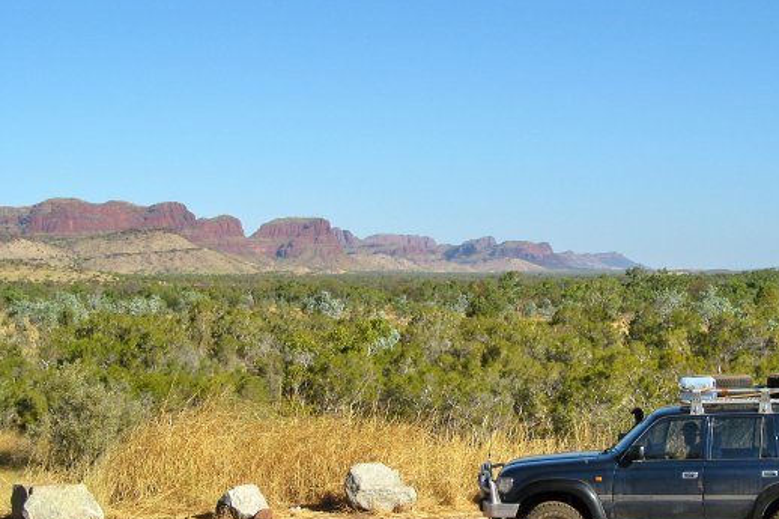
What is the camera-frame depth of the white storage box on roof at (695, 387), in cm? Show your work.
Opposite edges: (679, 389), (718, 389)
Real size across the line of sight ≈ 34.0 cm
Size in the image = 718 - 679 = 39 px
Focal length ≈ 1190 px
Depth = focal length · real size / size in the image = 1190 · 34.0 / 39 = 1037.4 cm
